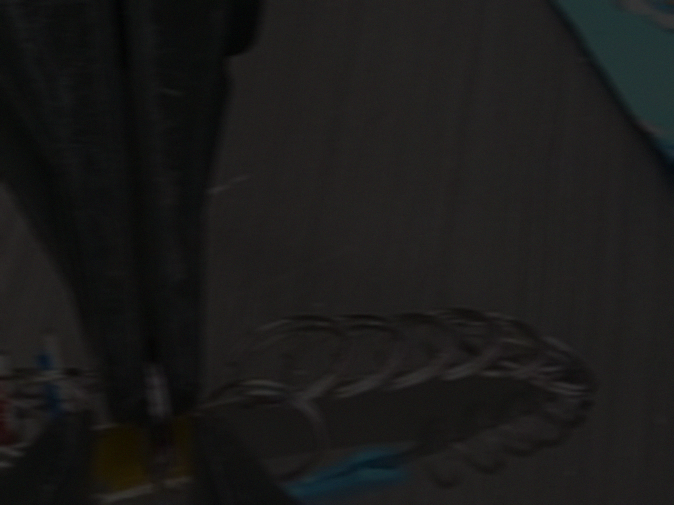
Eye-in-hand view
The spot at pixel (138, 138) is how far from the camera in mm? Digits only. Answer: 138
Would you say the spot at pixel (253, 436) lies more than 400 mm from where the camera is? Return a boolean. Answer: False
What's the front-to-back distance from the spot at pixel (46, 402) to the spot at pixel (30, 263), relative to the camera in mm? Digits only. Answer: 250
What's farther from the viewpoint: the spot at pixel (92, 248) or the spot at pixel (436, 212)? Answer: spot at pixel (436, 212)
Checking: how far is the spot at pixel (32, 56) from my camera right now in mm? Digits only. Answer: 129
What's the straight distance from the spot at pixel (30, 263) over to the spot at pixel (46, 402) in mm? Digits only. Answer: 266
